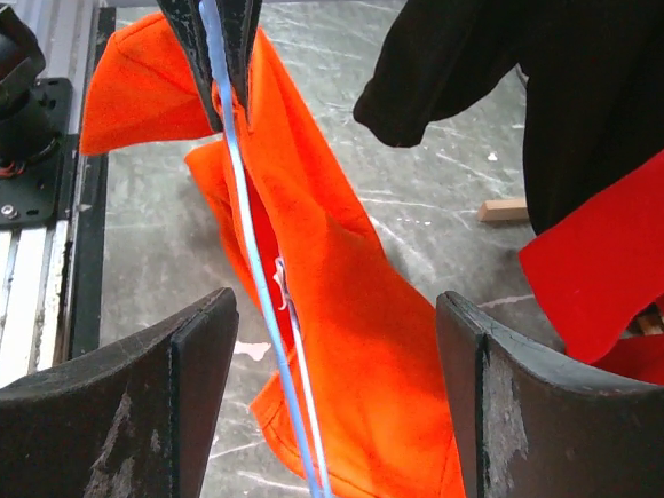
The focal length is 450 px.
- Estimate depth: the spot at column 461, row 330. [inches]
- 4.5 inches
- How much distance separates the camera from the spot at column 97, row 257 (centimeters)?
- 43.7 centimeters
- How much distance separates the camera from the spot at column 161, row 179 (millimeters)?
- 482 millimeters
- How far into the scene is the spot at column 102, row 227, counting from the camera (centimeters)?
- 45.3 centimeters
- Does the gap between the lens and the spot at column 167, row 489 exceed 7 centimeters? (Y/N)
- Y
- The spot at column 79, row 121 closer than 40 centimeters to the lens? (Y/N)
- N
